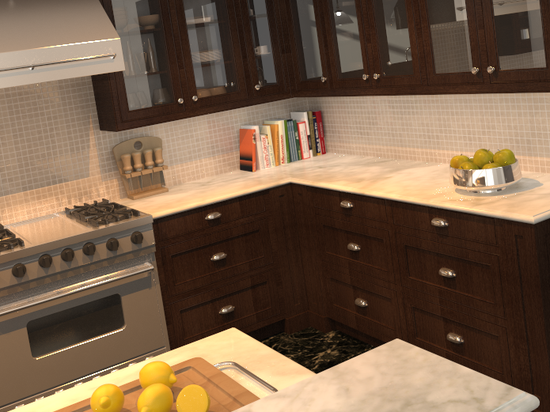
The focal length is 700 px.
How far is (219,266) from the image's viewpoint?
3.97 meters

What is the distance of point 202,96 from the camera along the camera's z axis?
4106mm

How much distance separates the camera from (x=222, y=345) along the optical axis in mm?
1959

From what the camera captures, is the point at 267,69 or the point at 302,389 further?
the point at 267,69

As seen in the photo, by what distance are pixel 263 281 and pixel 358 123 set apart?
1174 millimetres

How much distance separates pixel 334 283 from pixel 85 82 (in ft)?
6.06

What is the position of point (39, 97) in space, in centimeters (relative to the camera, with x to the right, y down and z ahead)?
(-134, -61, 389)

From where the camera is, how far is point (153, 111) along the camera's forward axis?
12.9ft

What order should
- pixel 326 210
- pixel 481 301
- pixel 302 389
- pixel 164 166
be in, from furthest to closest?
1. pixel 164 166
2. pixel 326 210
3. pixel 481 301
4. pixel 302 389

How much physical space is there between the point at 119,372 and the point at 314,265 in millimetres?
2337

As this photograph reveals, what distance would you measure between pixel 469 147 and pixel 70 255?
2.11m

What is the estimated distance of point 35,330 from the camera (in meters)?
3.45

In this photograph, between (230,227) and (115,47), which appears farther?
(230,227)

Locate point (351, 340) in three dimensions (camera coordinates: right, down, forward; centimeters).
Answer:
(43, 74, 405)

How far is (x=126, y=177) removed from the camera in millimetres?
4081

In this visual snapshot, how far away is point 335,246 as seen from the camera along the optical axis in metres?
3.94

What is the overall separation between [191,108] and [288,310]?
4.32 ft

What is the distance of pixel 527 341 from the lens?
9.56ft

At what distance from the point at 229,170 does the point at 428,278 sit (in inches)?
67.3

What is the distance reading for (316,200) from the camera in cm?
396

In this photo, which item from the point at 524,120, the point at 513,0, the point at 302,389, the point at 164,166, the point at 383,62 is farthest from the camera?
the point at 164,166

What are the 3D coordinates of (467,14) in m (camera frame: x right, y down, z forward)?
(0.87, -0.86, 3.10)

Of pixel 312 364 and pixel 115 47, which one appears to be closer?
pixel 115 47
